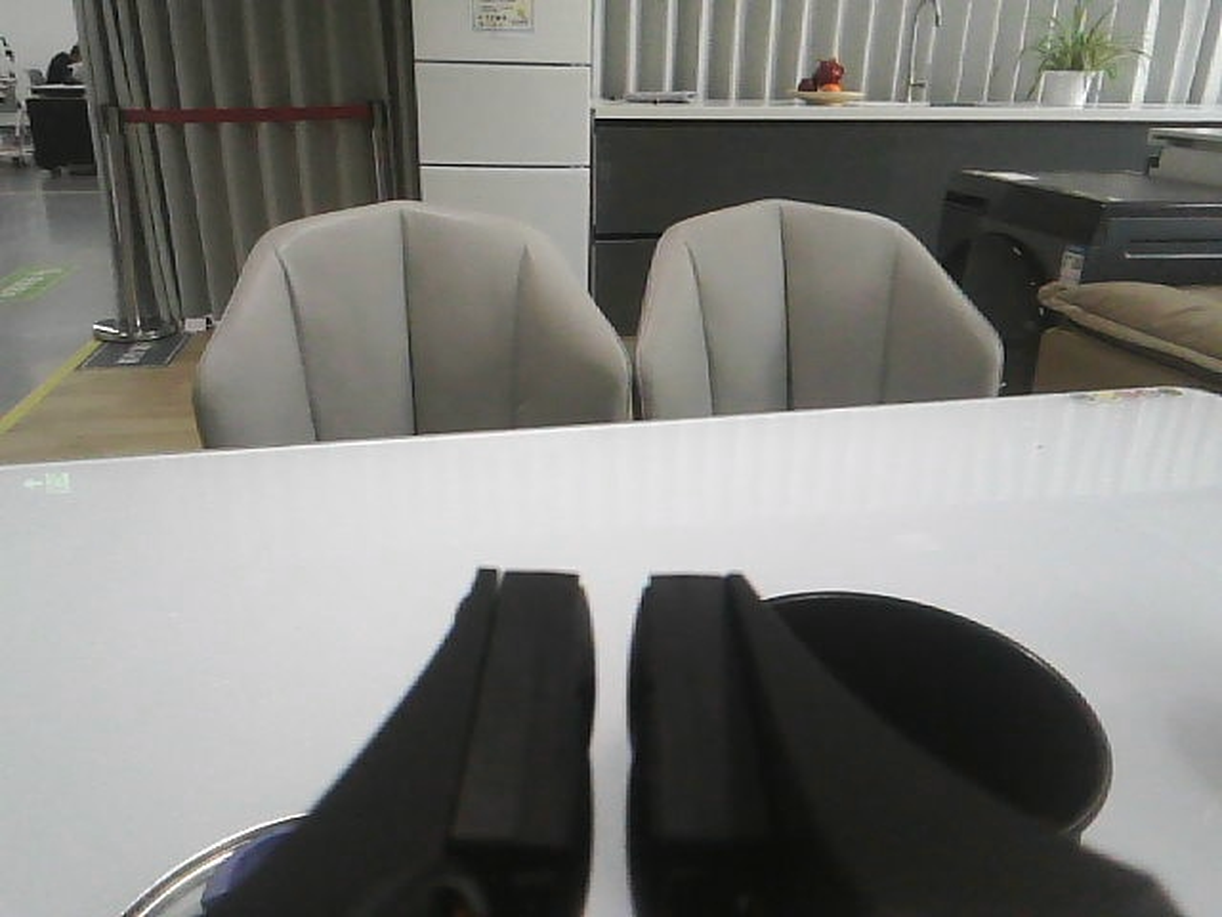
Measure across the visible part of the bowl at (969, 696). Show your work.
True size: about 14.7 cm
Edge pixels: (816, 593), (1109, 788)
Size in pixels = sqrt((1109 - 816)^2 + (788 - 593)^2) = 352 px
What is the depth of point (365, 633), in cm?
58.5
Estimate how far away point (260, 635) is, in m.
0.58
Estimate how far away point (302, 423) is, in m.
1.06
